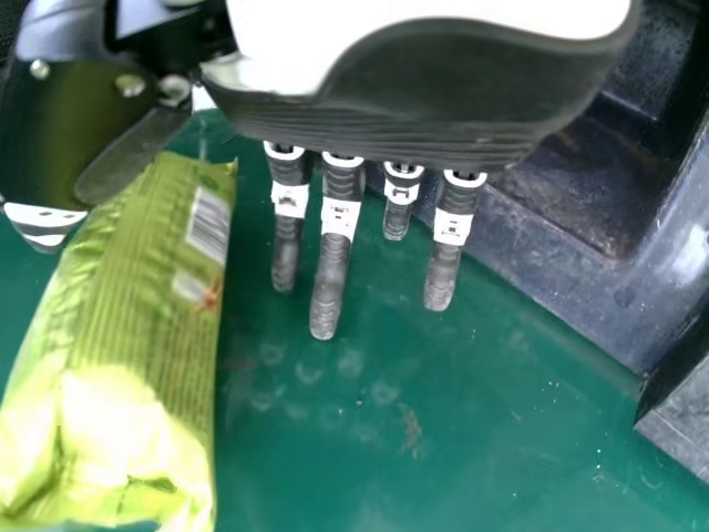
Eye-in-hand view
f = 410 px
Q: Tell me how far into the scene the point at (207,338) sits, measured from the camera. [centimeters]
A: 9.2 cm
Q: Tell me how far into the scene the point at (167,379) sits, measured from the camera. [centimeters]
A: 7.4 cm
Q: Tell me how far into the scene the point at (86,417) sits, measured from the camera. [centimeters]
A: 6.3 cm
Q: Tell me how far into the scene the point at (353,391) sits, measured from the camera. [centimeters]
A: 13.5 cm
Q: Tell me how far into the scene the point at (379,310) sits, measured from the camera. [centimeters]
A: 16.9 cm
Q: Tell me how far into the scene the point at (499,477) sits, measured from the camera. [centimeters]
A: 11.5 cm
